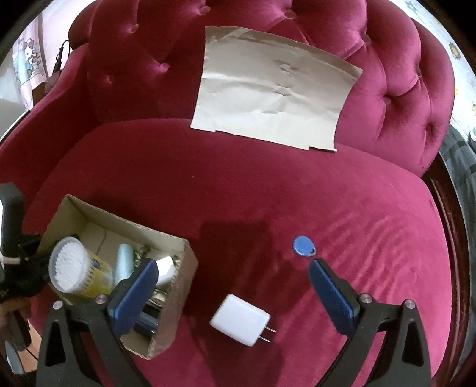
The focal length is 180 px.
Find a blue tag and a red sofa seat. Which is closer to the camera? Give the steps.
Blue tag: pixel (304, 246), depth ≈ 22.6 cm
Red sofa seat: pixel (268, 185), depth ≈ 28.3 cm
Depths: 22.6 < 28.3
Closer to the camera: blue tag
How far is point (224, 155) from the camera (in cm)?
31.5
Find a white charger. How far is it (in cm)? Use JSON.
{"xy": [239, 318], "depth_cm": 16.4}
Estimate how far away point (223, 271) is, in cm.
21.3
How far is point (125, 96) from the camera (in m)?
0.370
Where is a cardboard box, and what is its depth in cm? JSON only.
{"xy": [178, 286], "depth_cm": 15.5}
